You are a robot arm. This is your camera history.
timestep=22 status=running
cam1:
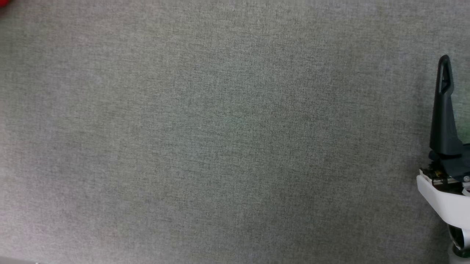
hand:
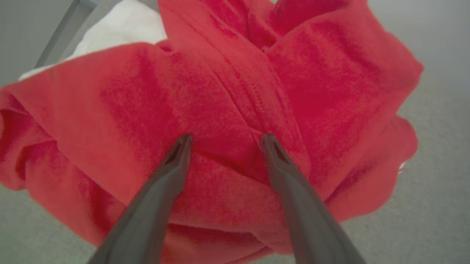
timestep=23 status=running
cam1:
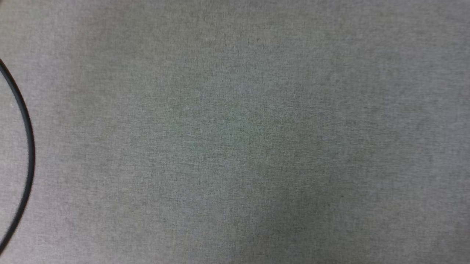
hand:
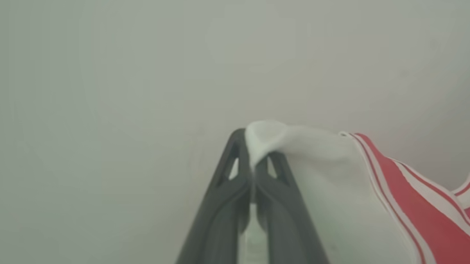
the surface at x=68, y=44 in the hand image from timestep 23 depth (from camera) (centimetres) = 27
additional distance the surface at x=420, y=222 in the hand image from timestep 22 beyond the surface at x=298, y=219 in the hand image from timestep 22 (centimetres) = 7
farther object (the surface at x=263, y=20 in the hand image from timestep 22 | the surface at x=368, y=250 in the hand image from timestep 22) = surface at x=263, y=20 in the hand image from timestep 22
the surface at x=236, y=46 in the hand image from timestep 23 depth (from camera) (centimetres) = 29
